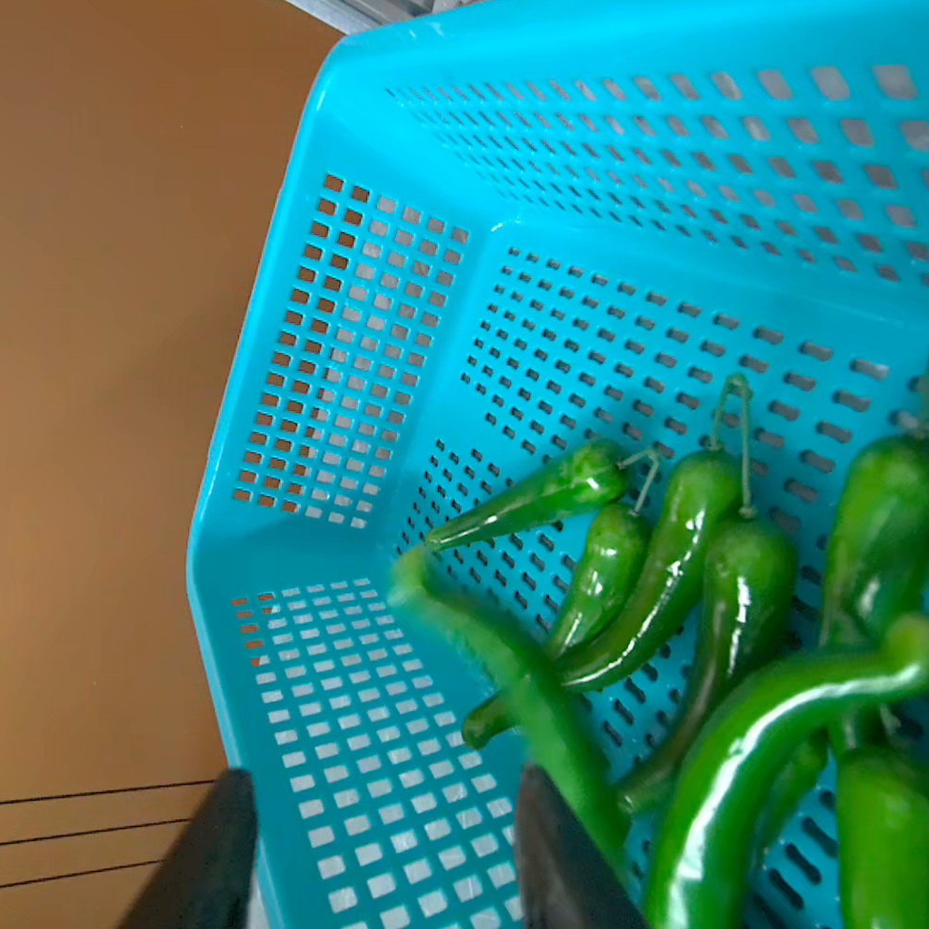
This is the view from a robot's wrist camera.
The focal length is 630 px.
How far does the blurred pepper at <515, 682> sit to either side of the jaws in inches? Return JSON. Positive means left.
Answer:
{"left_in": -1.8}
remaining gripper advance to the blurred pepper at <515, 682> in inches? Return JSON.
Answer:
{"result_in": 3.8}
